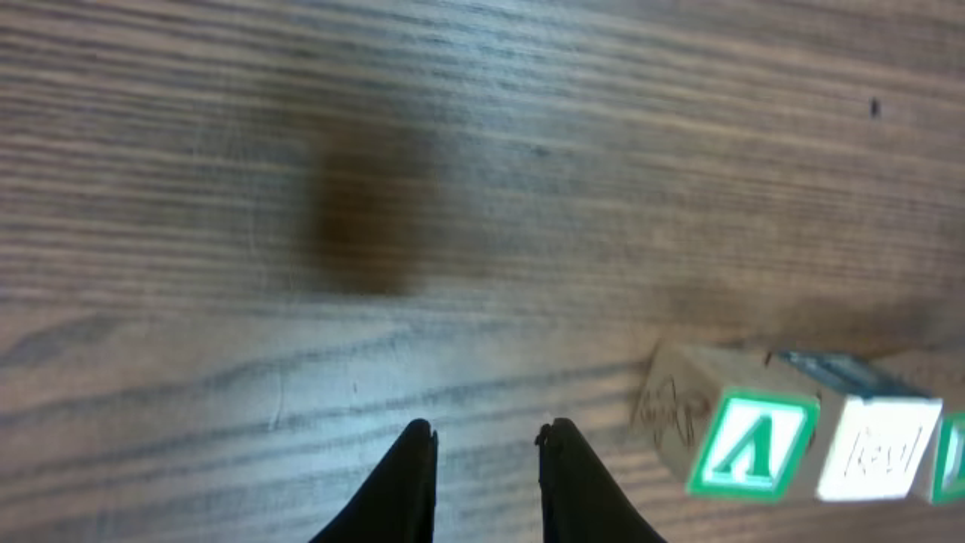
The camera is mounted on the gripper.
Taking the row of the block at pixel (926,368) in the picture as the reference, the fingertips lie below it.
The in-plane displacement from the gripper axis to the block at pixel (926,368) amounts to 6.0 inches right and 1.2 inches down.
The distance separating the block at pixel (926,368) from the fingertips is 6.6 inches.
